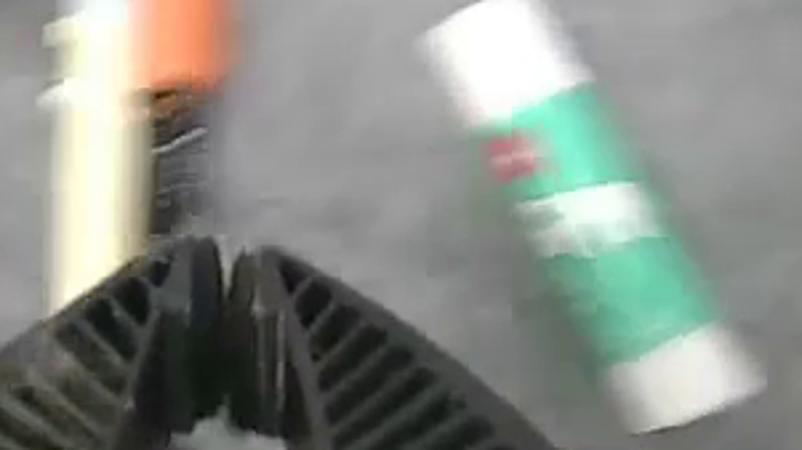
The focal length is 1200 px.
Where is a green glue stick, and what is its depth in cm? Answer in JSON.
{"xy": [526, 97], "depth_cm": 22.8}
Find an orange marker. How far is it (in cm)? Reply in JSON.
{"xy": [182, 30], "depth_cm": 23.4}
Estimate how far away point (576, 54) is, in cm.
24.9
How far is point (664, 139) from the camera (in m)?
0.24
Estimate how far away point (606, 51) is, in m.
0.25
